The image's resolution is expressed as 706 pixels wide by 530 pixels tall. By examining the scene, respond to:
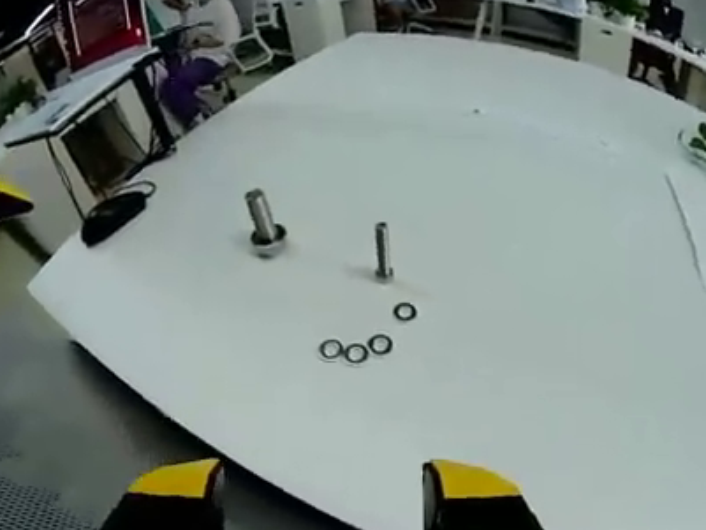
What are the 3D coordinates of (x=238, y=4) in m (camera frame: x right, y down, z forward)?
(-0.692, -1.787, 1.966)

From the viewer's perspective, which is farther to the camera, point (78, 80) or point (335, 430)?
point (78, 80)

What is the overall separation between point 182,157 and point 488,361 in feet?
1.812

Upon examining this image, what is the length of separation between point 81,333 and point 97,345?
0.129 feet

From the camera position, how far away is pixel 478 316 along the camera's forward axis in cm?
29.2

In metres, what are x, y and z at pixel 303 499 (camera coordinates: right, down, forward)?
(-0.029, 0.151, 0.205)

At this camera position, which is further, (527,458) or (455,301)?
(455,301)

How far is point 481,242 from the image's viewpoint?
35.0 centimetres

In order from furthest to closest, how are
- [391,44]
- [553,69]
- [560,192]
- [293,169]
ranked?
[391,44], [553,69], [293,169], [560,192]

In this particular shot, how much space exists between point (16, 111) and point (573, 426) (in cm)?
296.5

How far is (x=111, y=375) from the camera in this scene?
0.947 ft

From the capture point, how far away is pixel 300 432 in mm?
239

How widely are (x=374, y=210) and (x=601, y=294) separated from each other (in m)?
0.249

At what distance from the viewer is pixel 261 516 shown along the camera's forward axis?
20.1 centimetres

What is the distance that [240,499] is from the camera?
20.9 centimetres

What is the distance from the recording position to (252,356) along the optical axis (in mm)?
286

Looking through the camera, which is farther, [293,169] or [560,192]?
[293,169]

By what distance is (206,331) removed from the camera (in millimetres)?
307

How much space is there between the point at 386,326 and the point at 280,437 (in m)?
0.119

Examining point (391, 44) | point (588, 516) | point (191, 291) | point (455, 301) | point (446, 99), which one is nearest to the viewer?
point (588, 516)

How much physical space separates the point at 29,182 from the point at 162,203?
1.823 meters

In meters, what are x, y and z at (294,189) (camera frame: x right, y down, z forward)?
(-0.069, -0.093, 0.442)

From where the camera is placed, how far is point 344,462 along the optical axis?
0.728ft
